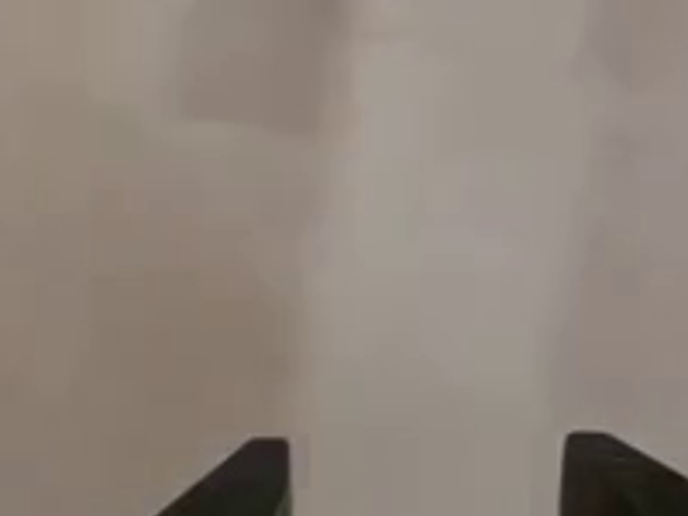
[request] What depth would a depth sensor at the camera report for pixel (8, 184)? Use inches.
[reply] 7.1 inches.
[request] Can you tell how far pixel (627, 163) is from the camera? Use inches.
[reply] 7.9 inches.
[request] How far back from the lens is pixel (651, 301)? Use inches.
[reply] 7.9 inches.
[request] what depth is pixel (586, 397) at
Use inches.
[reply] 7.8 inches.
[request] I'm checking: pixel (53, 43) further than 5.3 inches from the camera?
[reply] Yes.
[request] Estimate how far from the lens pixel (596, 256) is. Use inches.
[reply] 7.8 inches.
[request] How far does pixel (651, 301) sit from pixel (53, 43)? Use inches.
[reply] 4.5 inches.
[request] Pixel (383, 142) is how far from the camera? Use inches.
[reply] 7.6 inches.
